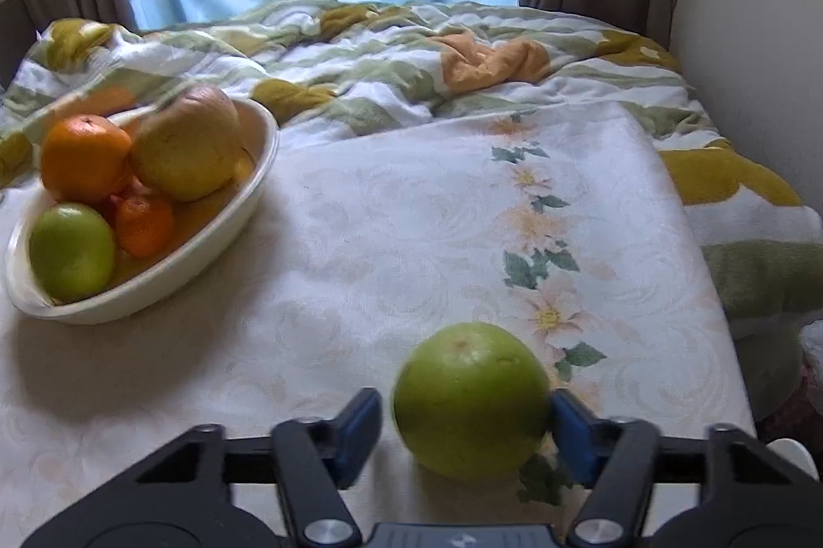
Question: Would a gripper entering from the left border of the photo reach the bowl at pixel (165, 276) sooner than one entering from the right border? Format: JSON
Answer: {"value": "yes"}

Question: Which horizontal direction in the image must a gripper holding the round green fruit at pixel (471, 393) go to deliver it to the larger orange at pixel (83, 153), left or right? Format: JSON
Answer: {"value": "left"}

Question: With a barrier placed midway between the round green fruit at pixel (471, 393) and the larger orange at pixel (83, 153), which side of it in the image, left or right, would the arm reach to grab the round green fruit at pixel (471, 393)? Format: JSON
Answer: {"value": "right"}

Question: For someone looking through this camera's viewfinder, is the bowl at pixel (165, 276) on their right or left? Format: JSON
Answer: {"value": "left"}

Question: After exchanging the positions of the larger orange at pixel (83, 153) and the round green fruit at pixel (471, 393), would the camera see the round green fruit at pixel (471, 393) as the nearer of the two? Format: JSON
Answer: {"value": "no"}

